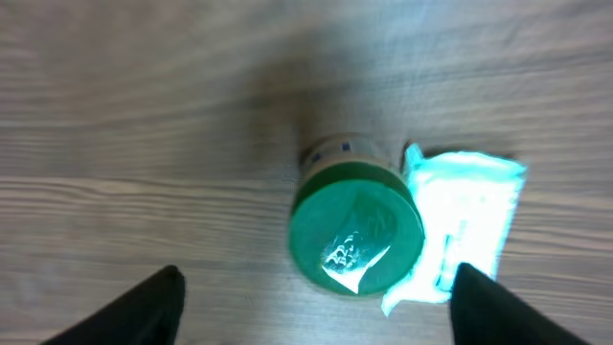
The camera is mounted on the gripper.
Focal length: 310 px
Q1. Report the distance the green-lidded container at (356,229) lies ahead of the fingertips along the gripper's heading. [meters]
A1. I'd say 0.044 m.

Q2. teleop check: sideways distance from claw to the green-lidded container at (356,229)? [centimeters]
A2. Looks like 2.3 cm to the right.

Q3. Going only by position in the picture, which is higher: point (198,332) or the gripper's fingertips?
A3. In the picture, the gripper's fingertips appear higher than point (198,332).

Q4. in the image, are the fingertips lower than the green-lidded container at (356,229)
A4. Yes.

